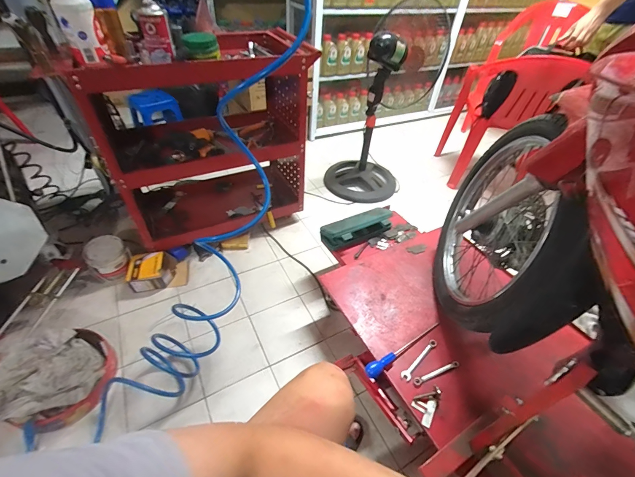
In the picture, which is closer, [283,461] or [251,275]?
[283,461]

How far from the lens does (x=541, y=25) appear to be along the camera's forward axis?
183.5cm

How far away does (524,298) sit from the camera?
1.849 ft

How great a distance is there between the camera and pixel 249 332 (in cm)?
101.4

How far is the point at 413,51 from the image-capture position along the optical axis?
1.257 m

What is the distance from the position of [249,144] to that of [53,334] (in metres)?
0.854

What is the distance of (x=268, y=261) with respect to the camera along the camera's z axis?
4.086 ft

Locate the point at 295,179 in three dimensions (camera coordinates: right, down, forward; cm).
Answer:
(-10.0, -27.0, 138.0)

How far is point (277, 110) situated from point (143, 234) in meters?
0.725

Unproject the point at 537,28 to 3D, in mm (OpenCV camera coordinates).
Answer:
(1357, -1289, 1853)

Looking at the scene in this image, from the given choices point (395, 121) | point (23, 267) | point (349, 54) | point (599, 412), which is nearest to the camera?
point (599, 412)

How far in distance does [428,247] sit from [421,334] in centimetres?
36.0

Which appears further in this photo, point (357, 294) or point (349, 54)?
point (349, 54)

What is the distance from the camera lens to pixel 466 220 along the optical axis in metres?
0.758

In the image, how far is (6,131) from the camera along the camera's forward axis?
124.3 centimetres

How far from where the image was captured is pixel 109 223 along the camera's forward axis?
4.195 feet

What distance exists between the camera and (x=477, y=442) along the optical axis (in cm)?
61.3

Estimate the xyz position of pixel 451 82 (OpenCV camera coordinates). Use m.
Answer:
(0.934, -1.081, 2.094)

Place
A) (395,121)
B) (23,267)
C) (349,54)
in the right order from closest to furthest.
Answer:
(23,267) → (349,54) → (395,121)

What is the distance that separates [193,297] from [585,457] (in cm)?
112.5

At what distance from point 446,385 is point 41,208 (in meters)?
1.644

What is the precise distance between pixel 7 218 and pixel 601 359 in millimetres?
1307
